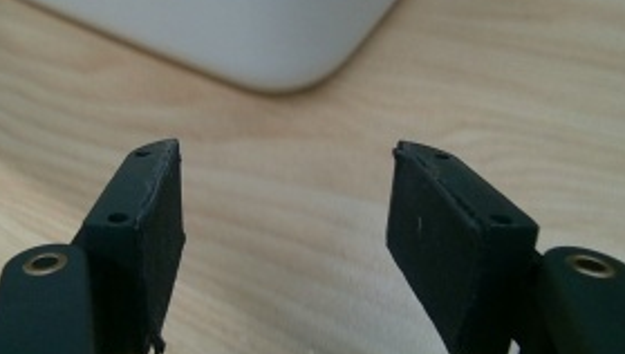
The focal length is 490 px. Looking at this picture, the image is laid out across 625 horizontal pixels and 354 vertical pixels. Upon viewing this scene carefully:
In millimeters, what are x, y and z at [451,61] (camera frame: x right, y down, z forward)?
(55, -46, 203)

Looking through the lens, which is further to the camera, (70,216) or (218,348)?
(70,216)

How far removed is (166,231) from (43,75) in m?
0.172

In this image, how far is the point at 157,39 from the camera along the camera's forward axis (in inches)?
7.60

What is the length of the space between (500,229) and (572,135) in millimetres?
123

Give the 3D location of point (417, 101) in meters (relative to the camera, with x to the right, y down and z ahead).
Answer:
(0.039, -0.029, 0.191)

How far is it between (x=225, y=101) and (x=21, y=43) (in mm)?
123

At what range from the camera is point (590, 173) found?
6.73 inches

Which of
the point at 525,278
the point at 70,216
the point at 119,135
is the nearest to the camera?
the point at 525,278

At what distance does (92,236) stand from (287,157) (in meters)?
0.114

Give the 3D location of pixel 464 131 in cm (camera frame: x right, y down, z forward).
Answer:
(5.4, -1.7, 18.3)

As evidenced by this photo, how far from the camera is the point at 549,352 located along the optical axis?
0.071 metres

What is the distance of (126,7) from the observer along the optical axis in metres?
0.186

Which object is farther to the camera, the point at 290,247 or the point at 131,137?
the point at 131,137

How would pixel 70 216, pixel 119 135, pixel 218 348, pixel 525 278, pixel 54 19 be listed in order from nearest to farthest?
pixel 525 278 → pixel 218 348 → pixel 70 216 → pixel 119 135 → pixel 54 19

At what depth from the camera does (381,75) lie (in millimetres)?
201

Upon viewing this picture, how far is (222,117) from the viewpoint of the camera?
0.193 meters

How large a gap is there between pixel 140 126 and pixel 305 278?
0.095m

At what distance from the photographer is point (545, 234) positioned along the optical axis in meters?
0.160

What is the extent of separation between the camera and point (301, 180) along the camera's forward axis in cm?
17.4

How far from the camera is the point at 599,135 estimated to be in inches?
7.05

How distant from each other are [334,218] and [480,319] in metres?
0.087
